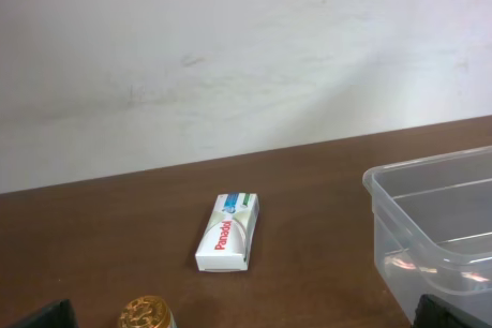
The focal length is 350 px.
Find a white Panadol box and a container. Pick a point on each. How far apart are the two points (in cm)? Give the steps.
White Panadol box: at (222, 255), depth ≈ 35.0 cm
Container: at (481, 209), depth ≈ 33.9 cm
Difference in the image plane ≈ 25.9 cm
Depth difference = 35.0 - 33.9 = 1.1 cm
Straight-line distance = √(difference in the image plane² + depth difference²) = √(25.9² + 1.1²) = 25.9 cm
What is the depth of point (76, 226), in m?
0.486
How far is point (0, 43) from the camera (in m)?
0.513
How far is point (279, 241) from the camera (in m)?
0.396
